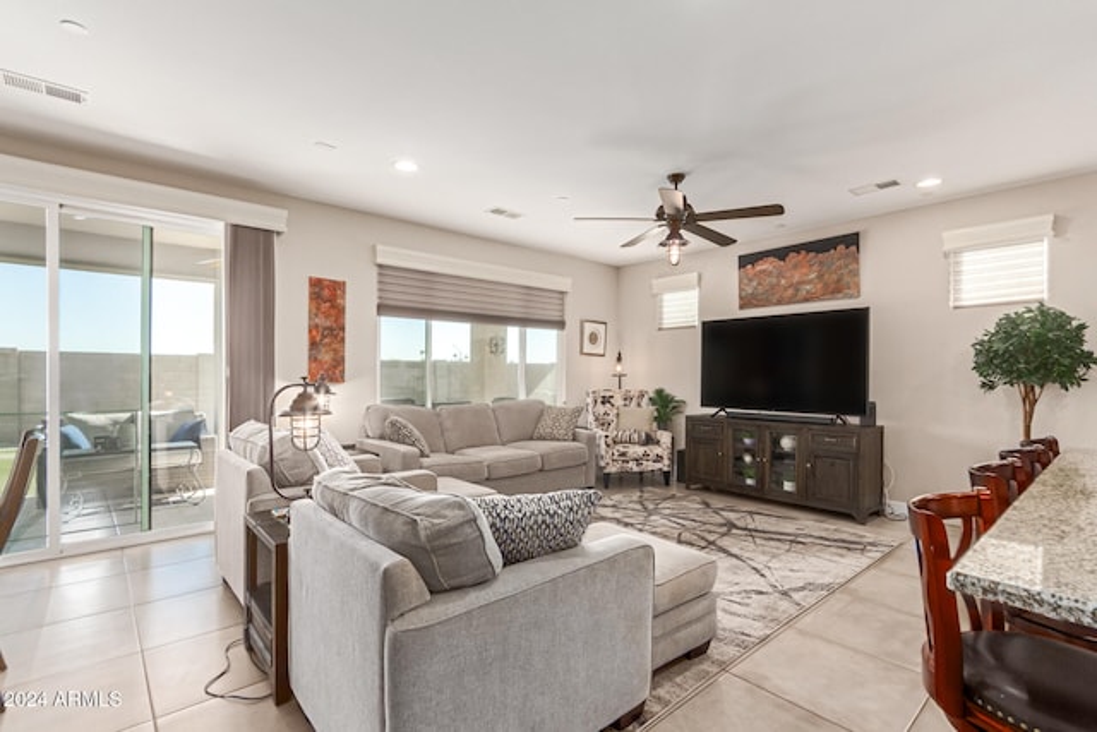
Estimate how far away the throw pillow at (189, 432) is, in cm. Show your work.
Edges: (169, 438), (201, 438)
True span ~ 24.8 cm
Span in pixels = 201 - 169 = 32 px
Focal length ~ 530 px
Depth = focal length * true span / span in pixels = 530 * 24.8 / 32 = 410.8 cm
